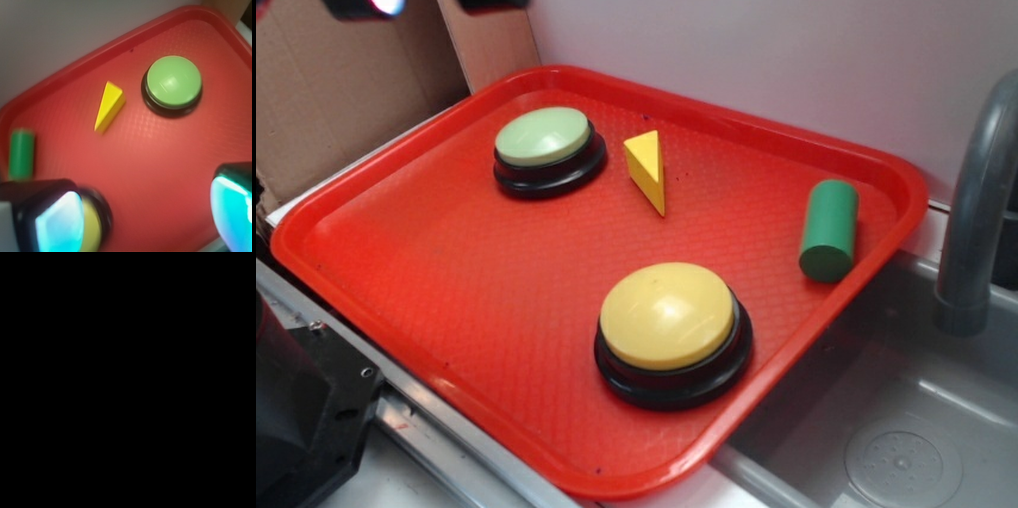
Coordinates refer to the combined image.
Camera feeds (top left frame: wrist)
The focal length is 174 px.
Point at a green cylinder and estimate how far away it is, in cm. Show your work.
Location: (21, 153)
Opposite edges: (9, 154), (33, 155)
Span in the image = √((33 − 9)² + (155 − 154)²) = 24 px
Actual span ≈ 2.9 cm
Distance from the camera = focal length × actual span ÷ span in the image = 174 × 2.9 ÷ 24 = 21.0 cm
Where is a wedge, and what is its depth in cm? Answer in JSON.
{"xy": [108, 106], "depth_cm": 22.5}
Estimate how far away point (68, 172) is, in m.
0.23
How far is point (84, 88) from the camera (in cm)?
25.6
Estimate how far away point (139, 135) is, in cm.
24.2
